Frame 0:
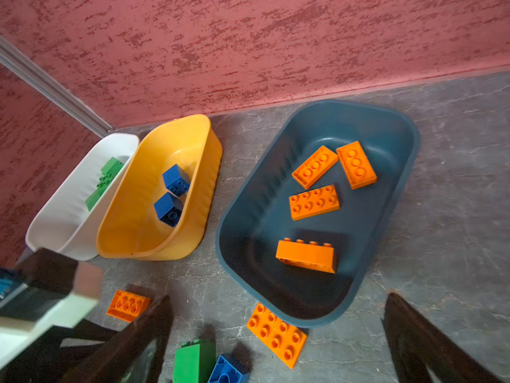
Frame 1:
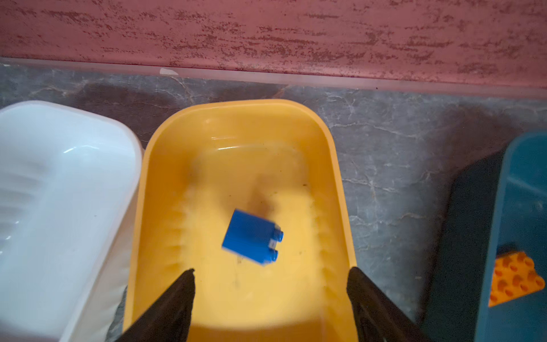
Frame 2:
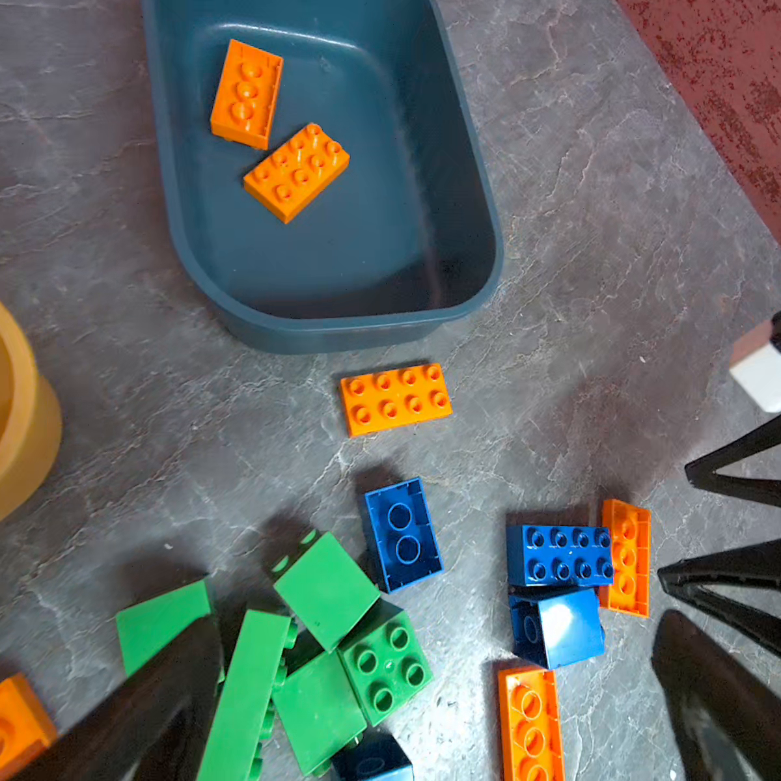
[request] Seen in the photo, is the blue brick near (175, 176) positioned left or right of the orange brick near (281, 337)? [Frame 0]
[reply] Left.
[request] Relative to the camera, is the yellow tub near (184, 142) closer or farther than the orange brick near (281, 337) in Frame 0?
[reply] Farther.
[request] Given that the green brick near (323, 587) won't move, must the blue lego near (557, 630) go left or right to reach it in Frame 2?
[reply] Left.
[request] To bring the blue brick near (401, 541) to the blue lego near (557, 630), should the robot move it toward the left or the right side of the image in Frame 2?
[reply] Right.
